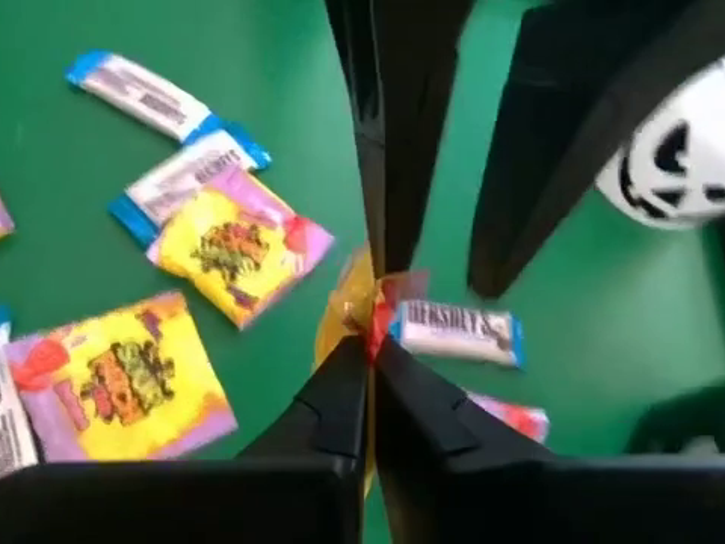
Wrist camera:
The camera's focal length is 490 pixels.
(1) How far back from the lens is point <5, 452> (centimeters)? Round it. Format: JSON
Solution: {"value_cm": 20}
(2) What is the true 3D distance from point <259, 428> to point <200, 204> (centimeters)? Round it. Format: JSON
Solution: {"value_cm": 13}
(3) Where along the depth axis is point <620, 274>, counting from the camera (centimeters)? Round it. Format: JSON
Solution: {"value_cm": 36}
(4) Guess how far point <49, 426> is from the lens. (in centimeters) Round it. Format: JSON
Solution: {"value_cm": 21}
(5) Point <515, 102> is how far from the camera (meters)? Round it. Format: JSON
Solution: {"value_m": 0.13}
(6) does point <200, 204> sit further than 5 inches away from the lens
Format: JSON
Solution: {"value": true}
